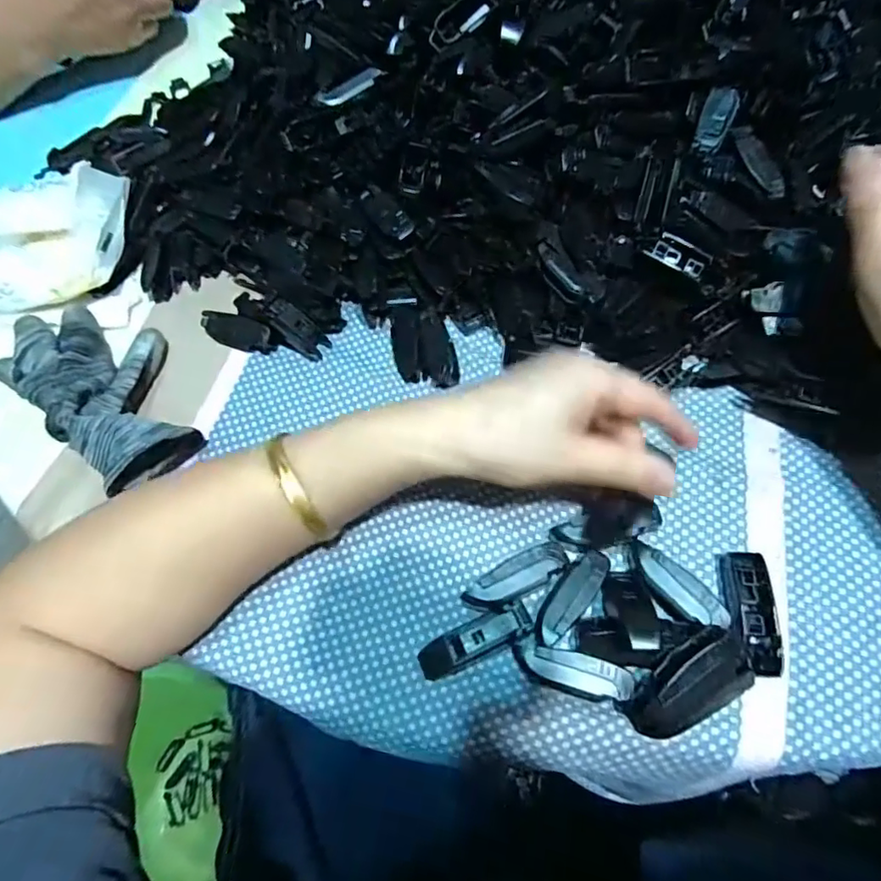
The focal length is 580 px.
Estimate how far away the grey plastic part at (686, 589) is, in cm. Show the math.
Edge pixels: (631, 545), (728, 625)
Actual size ≈ 6.1 cm
Size in pixels = √((728 - 631)² + (625 - 545)²) = 126 px
Distance from the camera = focal length × actual size / size in pixels = 580 × 6.1 / 126 = 28.1 cm
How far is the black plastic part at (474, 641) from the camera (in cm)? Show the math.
Edge pixels: (420, 669), (528, 613)
Actual size ≈ 5.8 cm
Size in pixels = √((528 - 420)² + (669 - 613)²) = 122 px
Distance from the camera = focal length × actual size / size in pixels = 580 × 5.8 / 122 = 27.6 cm
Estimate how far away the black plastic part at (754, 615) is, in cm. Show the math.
Edge pixels: (741, 553), (763, 677)
Actual size ≈ 6.0 cm
Size in pixels = √((763 - 741)² + (677 - 553)²) = 126 px
Distance from the camera = focal length × actual size / size in pixels = 580 × 6.0 / 126 = 27.6 cm
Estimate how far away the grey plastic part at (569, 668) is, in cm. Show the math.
Edge pixels: (516, 651), (633, 693)
Actual size ≈ 5.7 cm
Size in pixels = √((633 - 516)² + (693 - 651)²) = 124 px
Distance from the camera = focal length × actual size / size in pixels = 580 × 5.7 / 124 = 26.7 cm
